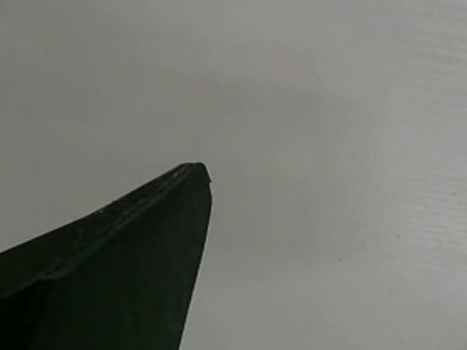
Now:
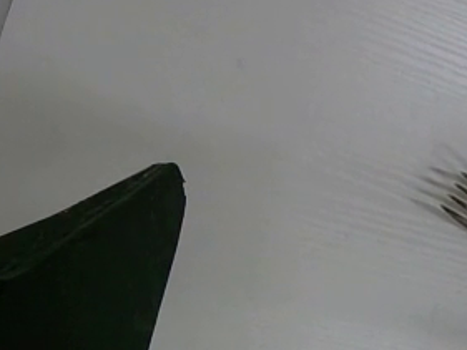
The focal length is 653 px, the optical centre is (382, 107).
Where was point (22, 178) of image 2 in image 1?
[69, 46]
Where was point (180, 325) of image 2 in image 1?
[282, 203]
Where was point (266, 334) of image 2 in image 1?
[385, 206]
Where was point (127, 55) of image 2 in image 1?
out of view
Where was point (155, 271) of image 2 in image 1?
on the gripper
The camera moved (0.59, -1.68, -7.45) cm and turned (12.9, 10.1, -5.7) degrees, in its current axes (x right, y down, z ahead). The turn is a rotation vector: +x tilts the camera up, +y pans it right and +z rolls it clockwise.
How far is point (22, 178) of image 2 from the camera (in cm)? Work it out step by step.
In image 1: (69, 46)
Lens distortion: small
Without the rotation = (69, 46) rotated by (-12.9, -10.1, 5.7) degrees = (-86, 155)
Shift in x = -86 - 22 = -108 px
Pixels from centre = -86 - 382 = -468 px
Depth = (focal length * move right - pixels from centre * move ahead) / shift = (653 * 0.59 - (-468) * (-7.45)) / (-108) = (385.27 - 3486.6) / (-108) = -3101.33 / (-108) = 28.7 cm
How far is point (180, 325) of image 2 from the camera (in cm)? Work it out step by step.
In image 1: (282, 203)
Lens distortion: small
Without the rotation = (282, 203) rotated by (-12.9, -10.1, 5.7) degrees = (131, 352)
Shift in x = 131 - 180 = -49 px
Pixels from centre = 131 - 382 = -251 px
Depth = (focal length * move right - pixels from centre * move ahead) / shift = (653 * 0.59 - (-251) * (-7.45)) / (-49) = (385.27 - 1869.95) / (-49) = -1484.68 / (-49) = 30.3 cm
